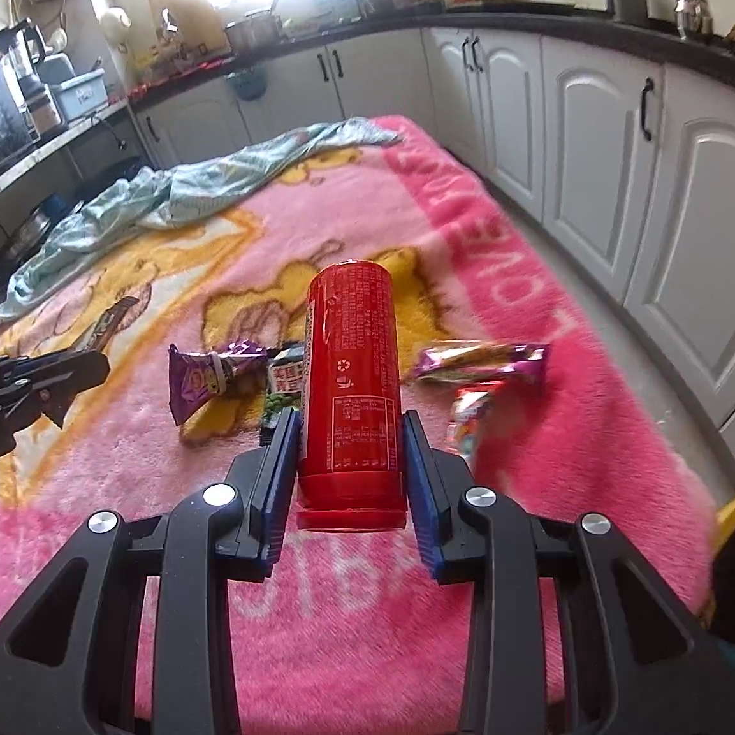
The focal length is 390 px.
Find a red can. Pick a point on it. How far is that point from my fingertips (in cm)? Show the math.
Where the fingertips would meet: at (352, 433), depth ≈ 12.9 cm
Red can: at (349, 377), depth ≈ 11.5 cm
Forward = object depth - fingertip depth = 11.5 - 12.9 = -1.4 cm
Right of the fingertips ≈ -0.1 cm
Down from the fingertips ≈ -2.1 cm
Total distance = √(forward² + right² + down²) = √((-1.4)² + (-0.1)² + (-2.1)²) = 2.5 cm
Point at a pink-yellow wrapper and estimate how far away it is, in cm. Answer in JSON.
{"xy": [479, 359], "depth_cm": 22.7}
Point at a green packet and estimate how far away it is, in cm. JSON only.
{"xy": [282, 390], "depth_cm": 24.5}
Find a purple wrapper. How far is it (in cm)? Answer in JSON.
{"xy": [205, 377], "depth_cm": 25.9}
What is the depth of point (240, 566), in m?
0.07
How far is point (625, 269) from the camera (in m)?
0.75
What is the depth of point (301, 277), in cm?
34.9
